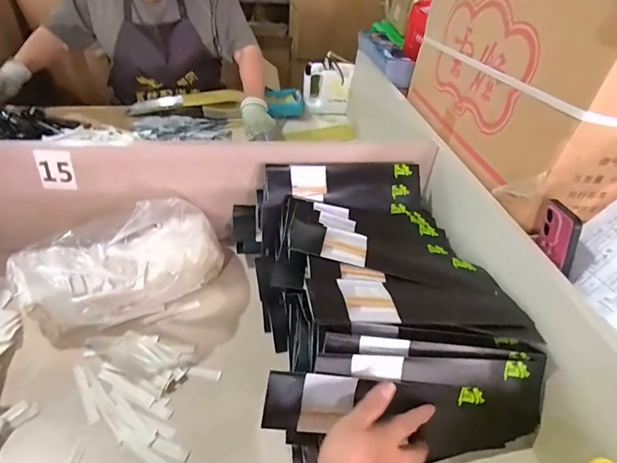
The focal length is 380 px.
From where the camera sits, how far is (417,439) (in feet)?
1.468

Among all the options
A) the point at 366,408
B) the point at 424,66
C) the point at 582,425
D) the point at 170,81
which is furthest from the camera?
the point at 170,81

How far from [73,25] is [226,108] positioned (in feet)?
1.584

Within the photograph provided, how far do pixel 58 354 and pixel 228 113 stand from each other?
0.778 metres

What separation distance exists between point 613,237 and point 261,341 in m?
0.488

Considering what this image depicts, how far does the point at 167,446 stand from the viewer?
463 millimetres

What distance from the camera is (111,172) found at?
2.139 feet

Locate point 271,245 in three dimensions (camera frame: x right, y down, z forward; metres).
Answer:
(-0.061, 0.024, 0.633)

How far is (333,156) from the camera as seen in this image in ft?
2.312

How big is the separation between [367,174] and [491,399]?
0.387m

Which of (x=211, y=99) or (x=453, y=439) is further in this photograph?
(x=211, y=99)

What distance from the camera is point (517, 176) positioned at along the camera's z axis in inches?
21.17

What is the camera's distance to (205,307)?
620 millimetres

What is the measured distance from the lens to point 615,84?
42.3cm

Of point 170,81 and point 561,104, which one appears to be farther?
point 170,81

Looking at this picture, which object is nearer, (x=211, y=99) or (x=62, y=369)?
(x=62, y=369)

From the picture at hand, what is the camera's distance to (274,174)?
62.9 cm

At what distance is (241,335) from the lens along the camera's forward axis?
0.589m

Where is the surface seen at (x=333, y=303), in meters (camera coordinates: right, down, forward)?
(0.032, 0.090, 0.476)

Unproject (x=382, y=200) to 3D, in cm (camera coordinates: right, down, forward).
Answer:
(12.8, -5.4, 66.5)

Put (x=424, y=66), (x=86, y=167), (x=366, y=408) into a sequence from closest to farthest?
(x=366, y=408)
(x=86, y=167)
(x=424, y=66)

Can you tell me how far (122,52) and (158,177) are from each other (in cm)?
57.0

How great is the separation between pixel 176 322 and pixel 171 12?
2.915 feet
